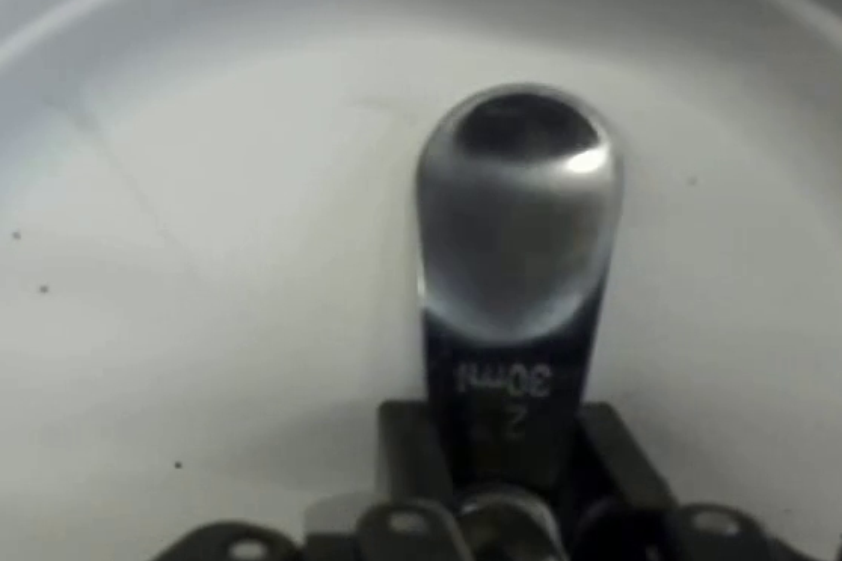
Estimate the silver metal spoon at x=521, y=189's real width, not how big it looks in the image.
0.026 meters

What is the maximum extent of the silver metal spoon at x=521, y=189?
0.057 meters

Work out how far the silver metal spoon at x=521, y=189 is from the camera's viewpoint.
0.151 meters

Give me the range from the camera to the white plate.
0.164 meters

